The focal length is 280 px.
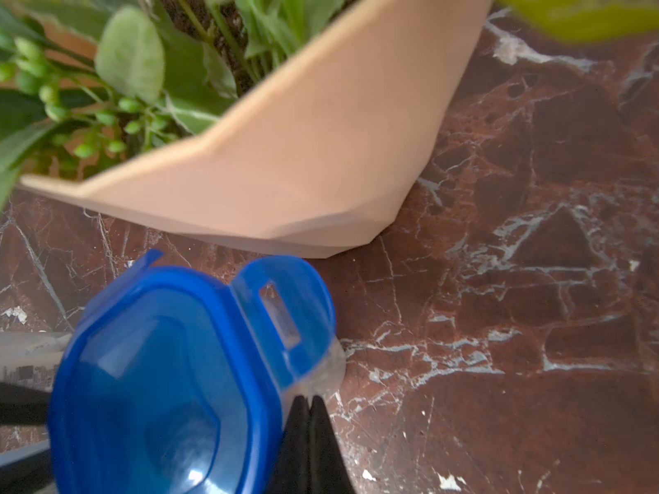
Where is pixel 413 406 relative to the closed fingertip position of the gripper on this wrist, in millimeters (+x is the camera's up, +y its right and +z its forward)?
(-50, 64, 100)

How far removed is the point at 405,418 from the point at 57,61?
0.234 m

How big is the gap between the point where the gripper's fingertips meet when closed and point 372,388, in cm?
12.2

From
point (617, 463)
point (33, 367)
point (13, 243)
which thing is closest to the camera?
point (617, 463)

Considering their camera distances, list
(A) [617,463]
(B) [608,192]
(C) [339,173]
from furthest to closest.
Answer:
(B) [608,192]
(A) [617,463]
(C) [339,173]

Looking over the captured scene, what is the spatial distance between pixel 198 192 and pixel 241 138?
0.020 metres

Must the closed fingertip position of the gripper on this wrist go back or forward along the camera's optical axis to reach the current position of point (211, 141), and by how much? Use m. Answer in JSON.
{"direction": "back", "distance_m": 0.047}

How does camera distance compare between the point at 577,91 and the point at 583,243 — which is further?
the point at 577,91

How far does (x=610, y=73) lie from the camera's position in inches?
8.31

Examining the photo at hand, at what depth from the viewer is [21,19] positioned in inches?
2.22

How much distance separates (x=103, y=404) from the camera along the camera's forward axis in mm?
90

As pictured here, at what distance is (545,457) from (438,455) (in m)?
0.058

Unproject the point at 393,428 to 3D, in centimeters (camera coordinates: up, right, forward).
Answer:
(-11.6, 4.3, 19.4)

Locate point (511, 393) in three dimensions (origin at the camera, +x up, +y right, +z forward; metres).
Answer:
(-0.085, 0.113, 0.184)

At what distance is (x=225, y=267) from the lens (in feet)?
0.834

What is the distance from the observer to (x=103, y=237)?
304mm

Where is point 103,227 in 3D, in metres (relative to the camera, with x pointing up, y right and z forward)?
(0.022, -0.270, 0.308)

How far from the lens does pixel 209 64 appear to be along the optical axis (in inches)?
3.22

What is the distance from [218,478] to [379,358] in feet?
0.482

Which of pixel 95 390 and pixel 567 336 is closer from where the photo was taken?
pixel 95 390

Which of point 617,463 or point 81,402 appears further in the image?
point 617,463

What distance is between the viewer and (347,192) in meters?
0.098

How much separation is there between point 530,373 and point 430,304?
0.220ft

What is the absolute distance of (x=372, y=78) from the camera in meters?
0.058

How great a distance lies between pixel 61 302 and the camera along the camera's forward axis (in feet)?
0.983

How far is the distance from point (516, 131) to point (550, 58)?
0.194ft

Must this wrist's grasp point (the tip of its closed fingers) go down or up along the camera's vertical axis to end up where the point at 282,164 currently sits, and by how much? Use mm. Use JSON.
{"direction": "up", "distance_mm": 69}
